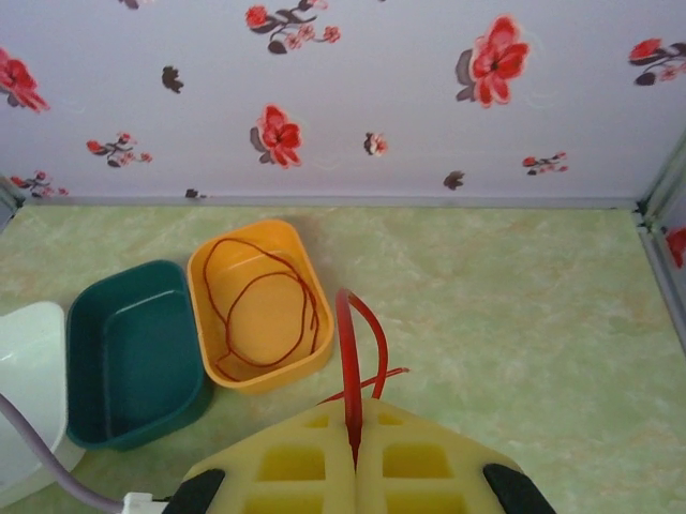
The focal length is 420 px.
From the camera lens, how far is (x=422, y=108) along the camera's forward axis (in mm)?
600

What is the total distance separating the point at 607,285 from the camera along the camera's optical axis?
0.57 metres

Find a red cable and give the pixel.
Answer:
(360, 321)

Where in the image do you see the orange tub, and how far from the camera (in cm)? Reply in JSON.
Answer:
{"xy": [198, 300], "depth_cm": 56.4}

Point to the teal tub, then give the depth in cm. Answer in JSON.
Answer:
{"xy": [134, 352], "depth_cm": 58.6}

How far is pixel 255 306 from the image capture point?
1.996 ft

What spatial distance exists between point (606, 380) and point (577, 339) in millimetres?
56

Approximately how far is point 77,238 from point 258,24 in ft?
1.66

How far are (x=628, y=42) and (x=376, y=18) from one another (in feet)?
1.00

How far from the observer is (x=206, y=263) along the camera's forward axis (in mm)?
621

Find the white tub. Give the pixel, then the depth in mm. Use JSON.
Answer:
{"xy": [27, 364], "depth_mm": 593}

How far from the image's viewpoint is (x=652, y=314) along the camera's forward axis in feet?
1.75

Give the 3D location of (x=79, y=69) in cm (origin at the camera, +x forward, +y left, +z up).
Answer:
(61.8, 39.8, 28.3)

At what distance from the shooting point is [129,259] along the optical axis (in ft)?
2.30

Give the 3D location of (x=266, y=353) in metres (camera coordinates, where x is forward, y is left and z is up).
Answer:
(0.561, 0.107, -0.129)

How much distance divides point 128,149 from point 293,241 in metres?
0.37

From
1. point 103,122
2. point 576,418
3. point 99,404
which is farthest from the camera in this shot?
point 103,122

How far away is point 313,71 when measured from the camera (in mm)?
576

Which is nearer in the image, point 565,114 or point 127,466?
point 127,466

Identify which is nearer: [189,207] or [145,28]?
[145,28]

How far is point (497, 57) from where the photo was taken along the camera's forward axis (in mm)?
528
